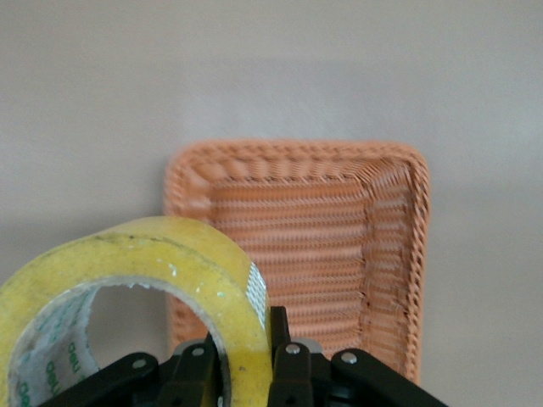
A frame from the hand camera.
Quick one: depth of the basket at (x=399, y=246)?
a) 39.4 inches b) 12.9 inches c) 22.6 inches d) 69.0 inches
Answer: b
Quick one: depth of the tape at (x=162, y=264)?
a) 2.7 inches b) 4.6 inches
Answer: b
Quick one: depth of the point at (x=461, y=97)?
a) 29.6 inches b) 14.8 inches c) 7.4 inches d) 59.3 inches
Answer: b
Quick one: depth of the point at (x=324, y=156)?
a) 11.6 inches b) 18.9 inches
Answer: a
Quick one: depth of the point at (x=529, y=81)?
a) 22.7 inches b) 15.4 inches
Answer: b
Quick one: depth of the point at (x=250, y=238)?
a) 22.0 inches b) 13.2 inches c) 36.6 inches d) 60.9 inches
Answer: b
